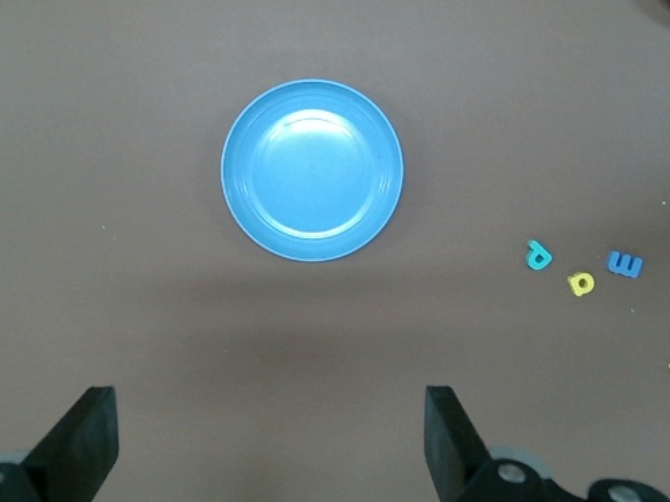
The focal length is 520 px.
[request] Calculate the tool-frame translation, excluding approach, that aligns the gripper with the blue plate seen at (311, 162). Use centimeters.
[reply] 1.6cm to the right and 6.8cm up
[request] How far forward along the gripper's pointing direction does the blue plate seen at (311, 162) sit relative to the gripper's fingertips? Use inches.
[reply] ~16.7in
